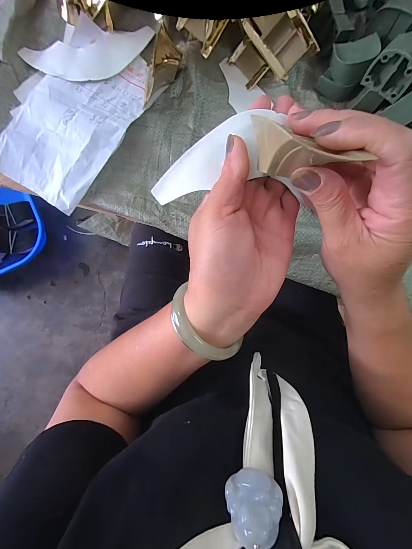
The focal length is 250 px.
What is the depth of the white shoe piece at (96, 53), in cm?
30.2
